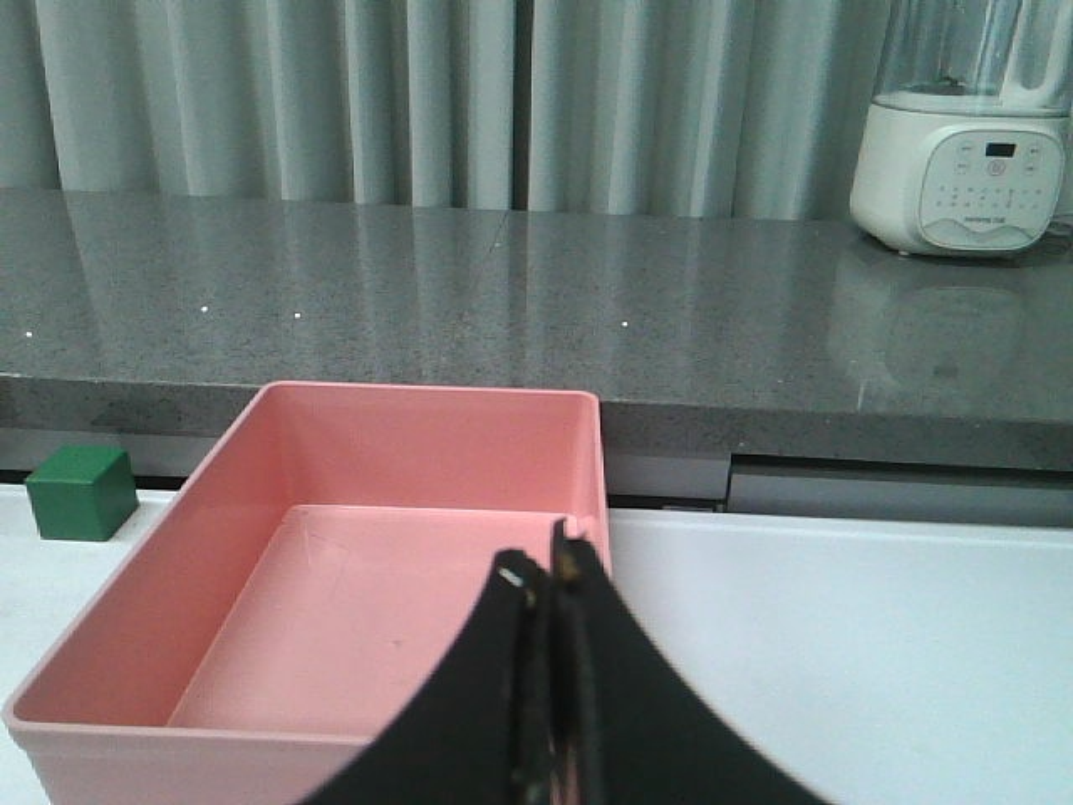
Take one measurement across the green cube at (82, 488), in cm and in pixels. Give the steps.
Physical size ~ 6.9 cm
Edge pixels: (82, 445), (82, 540)
Apparent size = 540 - 445 = 95 px
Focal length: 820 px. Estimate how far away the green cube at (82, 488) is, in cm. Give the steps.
Distance = focal length * physical size / apparent size = 820 * 6.9 / 95 = 59.6 cm
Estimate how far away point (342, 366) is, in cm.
65.0
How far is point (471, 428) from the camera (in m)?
0.60
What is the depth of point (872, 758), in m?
0.43
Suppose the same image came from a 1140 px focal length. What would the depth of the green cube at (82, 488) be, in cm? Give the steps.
Distance = focal length * physical size / apparent size = 1140 * 6.9 / 95 = 82.8 cm
